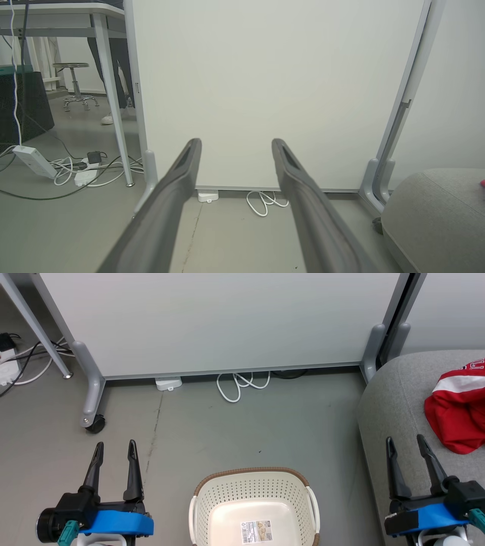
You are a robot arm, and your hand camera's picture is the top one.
From where the camera sits, does the surface at column 76, row 142 lie nearer than the surface at column 241, row 97?
=> Nope
From where the camera sits, does the surface at column 81, row 195 lie nearer than the surface at column 262, row 51?
=> Nope
From where the camera sits, does the surface at column 246, row 91 lie nearer than the surface at column 257, row 166?
=> Yep
depth from camera for the surface at column 50, row 52
=> 2.540 m
what is distance between the surface at column 76, row 142 and the surface at column 262, row 51
=> 1.549 m
What is the direct line distance between the surface at column 257, row 166 and the surface at column 50, row 52?
=> 3.609 m
